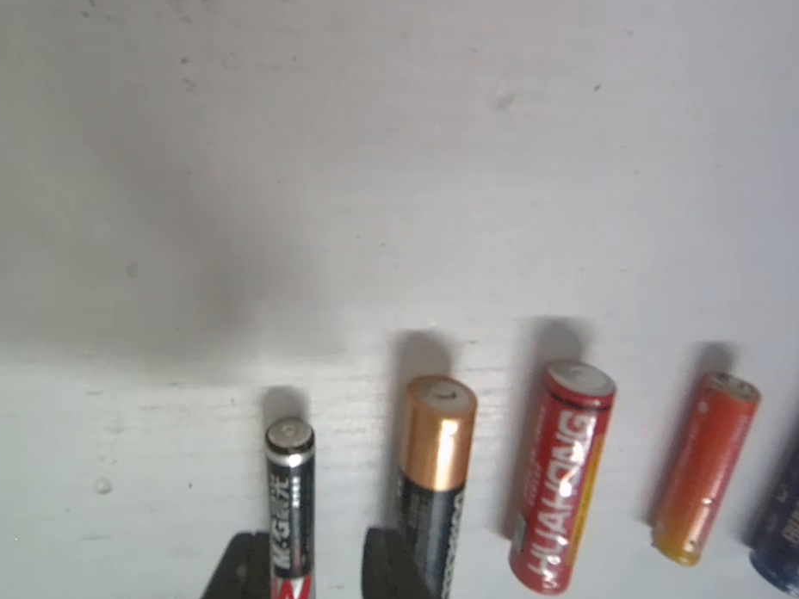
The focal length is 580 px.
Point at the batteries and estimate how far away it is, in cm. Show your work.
Location: (566, 482)
Endpoints: (531, 590), (585, 363)
Apparent size = sqrt((585 - 531)^2 + (590 - 363)^2) = 233 px
Real size: about 4.9 cm
Distance from the camera = focal length * real size / apparent size = 580 * 4.9 / 233 = 12.2 cm
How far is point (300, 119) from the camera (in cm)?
10.1
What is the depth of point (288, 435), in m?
0.113
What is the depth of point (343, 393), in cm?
11.8
